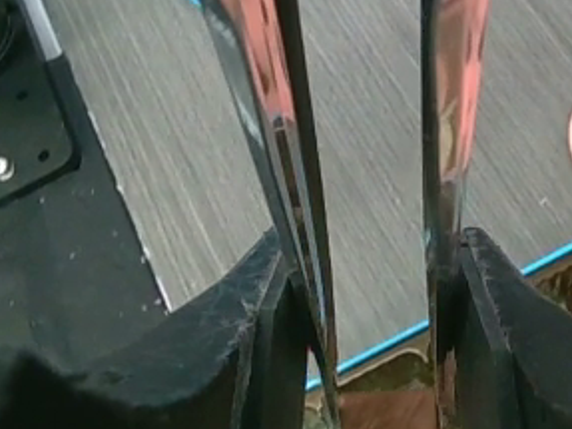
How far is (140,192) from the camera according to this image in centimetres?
39.8

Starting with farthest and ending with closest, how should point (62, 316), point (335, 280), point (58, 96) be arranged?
point (58, 96) → point (62, 316) → point (335, 280)

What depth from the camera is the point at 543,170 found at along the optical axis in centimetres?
34.8

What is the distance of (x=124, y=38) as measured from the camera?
0.432 m

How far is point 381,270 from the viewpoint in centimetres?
35.4

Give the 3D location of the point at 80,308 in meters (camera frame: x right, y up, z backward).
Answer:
(-0.094, -0.043, -0.385)

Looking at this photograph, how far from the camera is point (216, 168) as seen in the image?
39.2cm

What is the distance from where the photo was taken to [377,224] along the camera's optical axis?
1.184ft

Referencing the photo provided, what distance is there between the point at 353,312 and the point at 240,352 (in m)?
0.272

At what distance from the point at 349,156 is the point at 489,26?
0.097 m

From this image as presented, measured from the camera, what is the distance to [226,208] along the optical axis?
384 mm

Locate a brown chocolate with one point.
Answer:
(385, 422)

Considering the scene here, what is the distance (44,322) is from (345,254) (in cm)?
14.4

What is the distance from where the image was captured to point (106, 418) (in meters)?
0.048

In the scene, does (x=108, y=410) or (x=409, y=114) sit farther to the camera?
(x=409, y=114)

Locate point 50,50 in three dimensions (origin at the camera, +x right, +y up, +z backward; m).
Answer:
(-0.127, 0.090, -0.442)

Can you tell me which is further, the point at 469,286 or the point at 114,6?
the point at 114,6

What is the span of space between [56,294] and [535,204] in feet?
0.747
